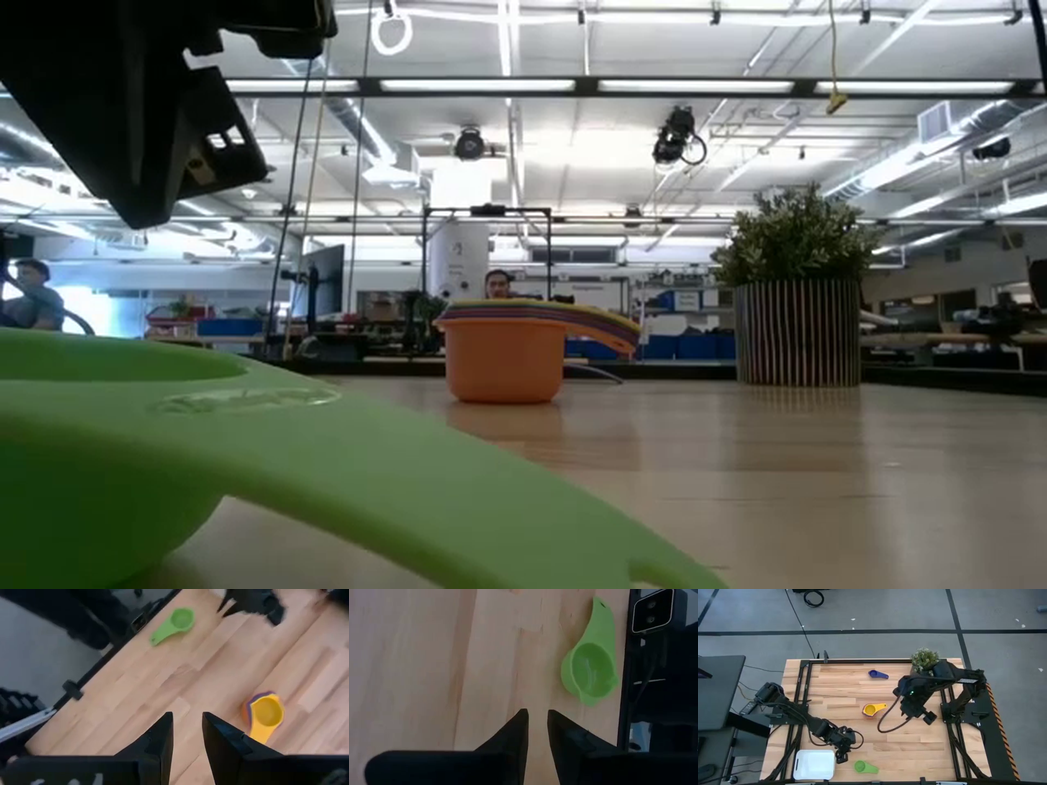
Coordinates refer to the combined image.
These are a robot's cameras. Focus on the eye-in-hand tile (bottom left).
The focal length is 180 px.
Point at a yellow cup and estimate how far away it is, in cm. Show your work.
Pixel: (266, 714)
Endpoints: (249, 730), (276, 694)
Size in pixels = √((276 - 249)² + (730 - 694)²) = 45 px
Physical size ≈ 9.5 cm
Distance from the camera = focal length · physical size / size in pixels = 180 · 9.5 / 45 = 38.0 cm
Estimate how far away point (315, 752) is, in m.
0.418
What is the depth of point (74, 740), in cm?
44.4
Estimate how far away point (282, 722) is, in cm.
43.2
